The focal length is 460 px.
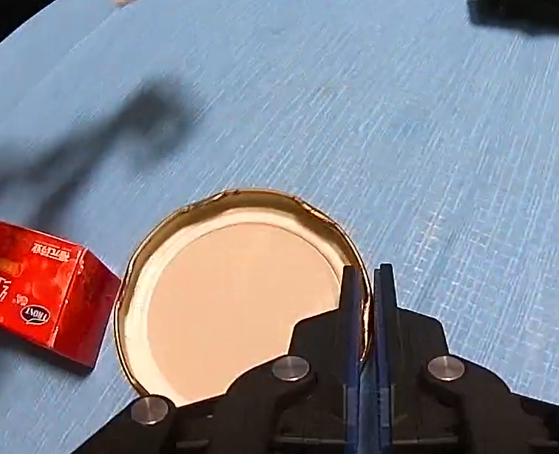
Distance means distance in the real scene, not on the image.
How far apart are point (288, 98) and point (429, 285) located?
94 mm

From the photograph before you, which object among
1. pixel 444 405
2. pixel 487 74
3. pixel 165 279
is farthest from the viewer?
pixel 487 74

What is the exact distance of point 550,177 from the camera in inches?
5.53

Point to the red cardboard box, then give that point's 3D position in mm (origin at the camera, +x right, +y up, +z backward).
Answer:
[10,285], at (-87, -21, -127)

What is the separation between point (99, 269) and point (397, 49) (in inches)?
5.91

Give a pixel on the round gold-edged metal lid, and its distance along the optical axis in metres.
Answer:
(234, 291), 0.141 metres

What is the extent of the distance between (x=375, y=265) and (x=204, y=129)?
8.8cm

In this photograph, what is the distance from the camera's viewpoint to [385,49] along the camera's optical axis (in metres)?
0.184

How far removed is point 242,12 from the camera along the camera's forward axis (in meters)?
0.214

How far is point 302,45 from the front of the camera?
194 mm

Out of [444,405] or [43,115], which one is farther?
[43,115]

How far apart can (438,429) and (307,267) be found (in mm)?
77

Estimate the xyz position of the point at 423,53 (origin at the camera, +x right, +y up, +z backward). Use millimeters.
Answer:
(61, 75, -181)

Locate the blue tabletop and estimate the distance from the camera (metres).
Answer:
(440,143), 0.156 metres

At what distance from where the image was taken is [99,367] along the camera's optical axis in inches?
5.36

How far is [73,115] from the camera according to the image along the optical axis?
0.643ft

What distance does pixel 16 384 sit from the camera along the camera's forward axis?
0.448 feet

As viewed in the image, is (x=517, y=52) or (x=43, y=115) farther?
(x=43, y=115)

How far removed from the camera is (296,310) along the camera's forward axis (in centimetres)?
13.4

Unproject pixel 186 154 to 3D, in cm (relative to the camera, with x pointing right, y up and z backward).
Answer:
(-3.6, 2.7, -17.2)
